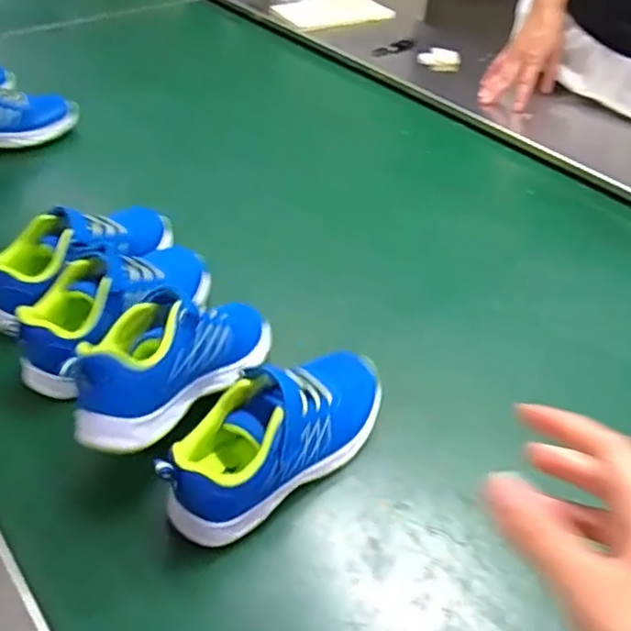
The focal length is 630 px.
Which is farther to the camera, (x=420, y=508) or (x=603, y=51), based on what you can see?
(x=603, y=51)

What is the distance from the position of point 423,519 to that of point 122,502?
0.228 metres

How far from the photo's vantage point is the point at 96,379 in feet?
1.401

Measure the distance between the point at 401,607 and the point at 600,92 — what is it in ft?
2.657

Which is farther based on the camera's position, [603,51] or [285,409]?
[603,51]

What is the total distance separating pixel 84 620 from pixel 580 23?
3.138ft

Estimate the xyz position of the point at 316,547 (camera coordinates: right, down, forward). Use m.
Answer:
(0.001, 0.168, 0.451)

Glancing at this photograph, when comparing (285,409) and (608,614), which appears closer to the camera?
(608,614)

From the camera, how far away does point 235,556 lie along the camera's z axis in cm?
44.2

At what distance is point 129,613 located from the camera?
1.318 ft

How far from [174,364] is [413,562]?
22.2 centimetres

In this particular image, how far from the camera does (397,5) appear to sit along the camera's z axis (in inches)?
99.63

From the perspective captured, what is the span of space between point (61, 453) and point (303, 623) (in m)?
0.240

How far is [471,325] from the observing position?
0.816 metres

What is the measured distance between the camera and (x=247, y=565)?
43.9cm

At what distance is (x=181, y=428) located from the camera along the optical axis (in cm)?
47.3

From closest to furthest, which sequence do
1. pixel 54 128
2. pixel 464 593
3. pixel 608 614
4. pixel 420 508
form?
pixel 608 614
pixel 464 593
pixel 420 508
pixel 54 128

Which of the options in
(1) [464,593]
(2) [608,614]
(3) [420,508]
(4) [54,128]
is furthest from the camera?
(4) [54,128]

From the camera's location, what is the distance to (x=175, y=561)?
1.419 feet

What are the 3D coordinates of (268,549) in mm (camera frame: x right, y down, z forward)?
(-34, 168, 449)

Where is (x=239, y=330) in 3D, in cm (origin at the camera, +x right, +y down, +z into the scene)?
(-6.4, 1.3, 53.0)

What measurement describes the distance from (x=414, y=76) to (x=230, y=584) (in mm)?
898

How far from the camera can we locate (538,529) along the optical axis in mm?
248
